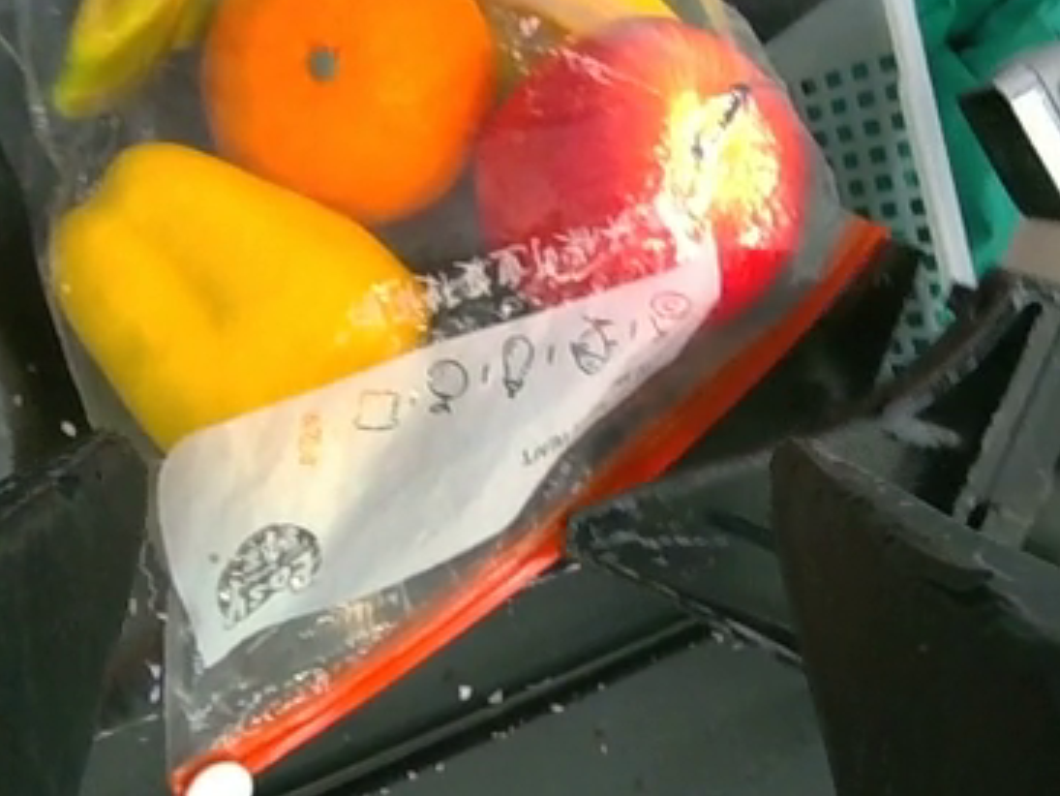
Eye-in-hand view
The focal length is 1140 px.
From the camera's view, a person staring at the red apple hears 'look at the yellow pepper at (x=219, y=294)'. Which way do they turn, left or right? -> left
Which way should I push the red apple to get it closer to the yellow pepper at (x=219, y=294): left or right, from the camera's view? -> left
